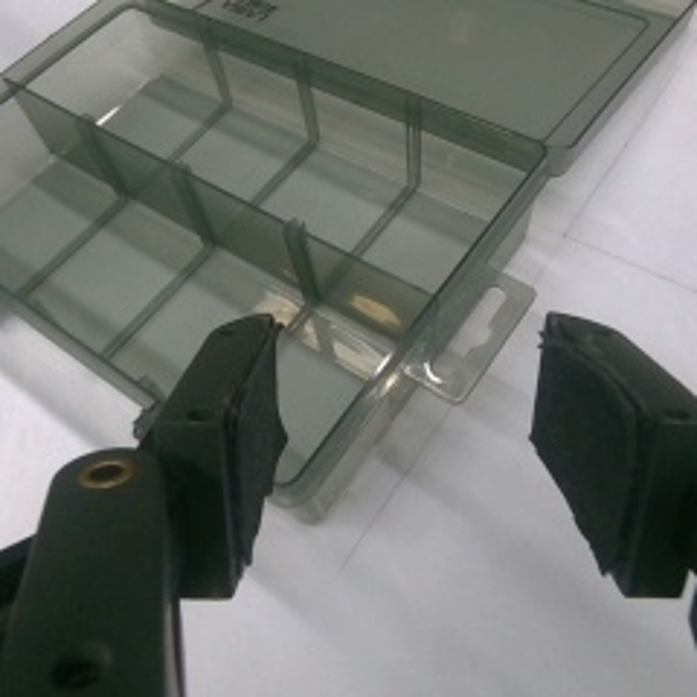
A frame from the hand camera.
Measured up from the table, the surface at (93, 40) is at 3.3 cm.
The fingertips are 8.0 cm off the table.
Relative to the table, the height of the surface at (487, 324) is 3.3 cm.
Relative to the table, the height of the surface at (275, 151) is 0.0 cm.
